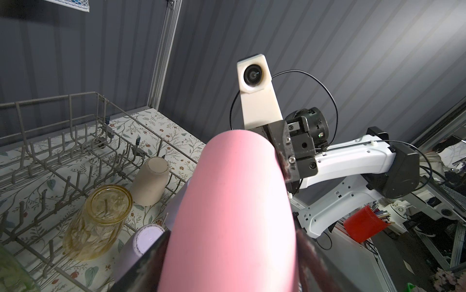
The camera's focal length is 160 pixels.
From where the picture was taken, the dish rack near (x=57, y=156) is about 17.3 in away.
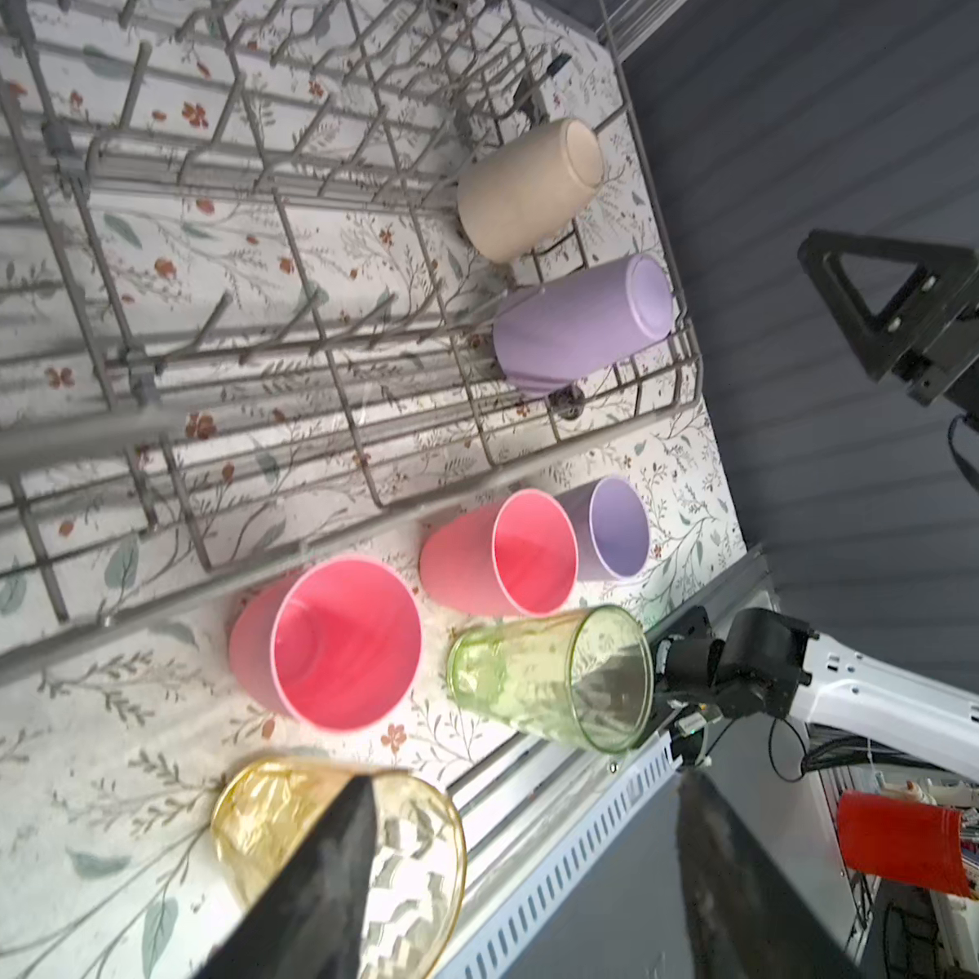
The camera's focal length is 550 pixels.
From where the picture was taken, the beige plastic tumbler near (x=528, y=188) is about 16.4 in away.
